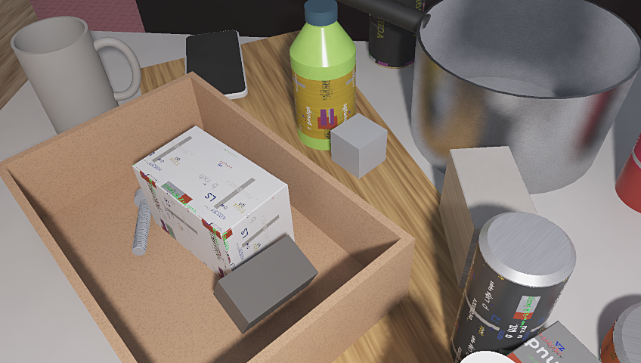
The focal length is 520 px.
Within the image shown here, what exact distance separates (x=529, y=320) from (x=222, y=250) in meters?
0.219

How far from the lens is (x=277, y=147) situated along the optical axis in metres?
0.458

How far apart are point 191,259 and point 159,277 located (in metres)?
0.030

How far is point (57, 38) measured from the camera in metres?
0.565

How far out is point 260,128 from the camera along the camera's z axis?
46.9 cm

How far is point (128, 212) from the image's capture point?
50.2 cm

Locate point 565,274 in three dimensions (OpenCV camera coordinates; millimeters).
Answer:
(132, 50, 283)

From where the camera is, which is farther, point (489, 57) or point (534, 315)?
point (489, 57)

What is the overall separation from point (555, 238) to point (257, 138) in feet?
0.900

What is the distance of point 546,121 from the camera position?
1.429 feet

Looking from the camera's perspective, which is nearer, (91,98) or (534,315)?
(534,315)

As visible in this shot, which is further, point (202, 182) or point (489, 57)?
point (489, 57)

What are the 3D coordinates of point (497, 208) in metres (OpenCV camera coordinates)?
(0.131, 0.020, 0.388)

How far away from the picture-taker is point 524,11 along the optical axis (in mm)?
570

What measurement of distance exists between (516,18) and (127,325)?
0.498 m

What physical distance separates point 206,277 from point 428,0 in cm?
64.2

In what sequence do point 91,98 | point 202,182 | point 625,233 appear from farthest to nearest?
point 91,98 → point 625,233 → point 202,182

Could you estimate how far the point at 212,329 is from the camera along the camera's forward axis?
41.1 centimetres

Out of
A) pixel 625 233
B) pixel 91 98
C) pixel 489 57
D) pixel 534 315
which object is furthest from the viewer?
pixel 489 57

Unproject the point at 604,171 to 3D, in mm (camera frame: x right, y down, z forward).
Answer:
(281, -10, 520)

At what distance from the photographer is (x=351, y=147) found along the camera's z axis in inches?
19.90

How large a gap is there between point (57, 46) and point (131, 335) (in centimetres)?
34.1

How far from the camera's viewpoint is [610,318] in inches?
16.07
